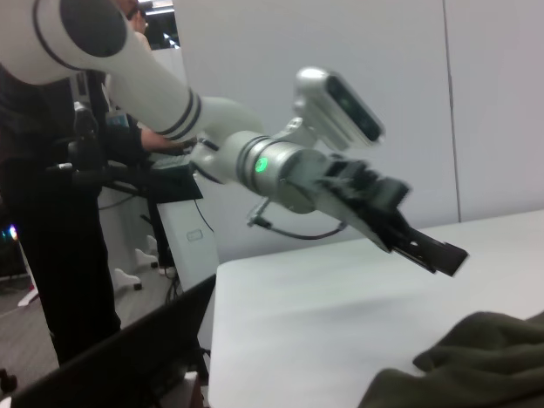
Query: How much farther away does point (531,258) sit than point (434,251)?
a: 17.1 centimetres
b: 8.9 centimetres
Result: a
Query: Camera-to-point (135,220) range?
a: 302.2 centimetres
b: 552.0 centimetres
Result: a
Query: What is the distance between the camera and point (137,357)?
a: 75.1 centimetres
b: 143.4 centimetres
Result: a
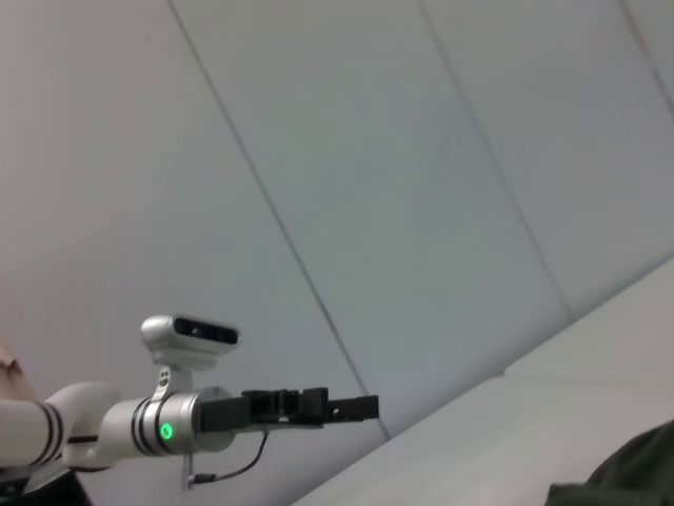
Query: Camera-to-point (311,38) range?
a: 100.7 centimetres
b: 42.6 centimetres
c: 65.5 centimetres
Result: a
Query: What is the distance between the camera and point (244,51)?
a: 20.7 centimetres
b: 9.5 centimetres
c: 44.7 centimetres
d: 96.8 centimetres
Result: d
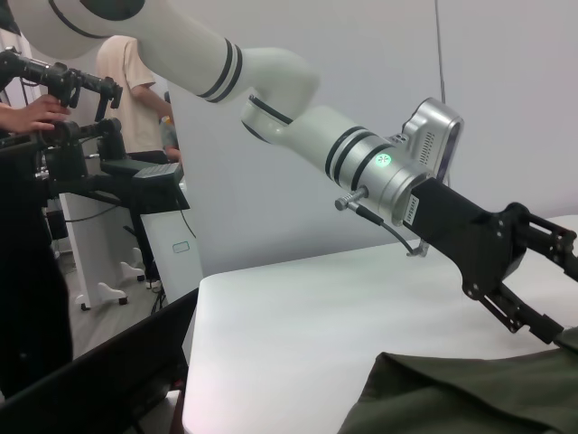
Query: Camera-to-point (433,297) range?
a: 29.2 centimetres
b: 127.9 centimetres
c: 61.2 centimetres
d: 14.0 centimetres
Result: c
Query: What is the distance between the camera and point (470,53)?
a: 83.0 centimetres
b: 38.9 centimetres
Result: a
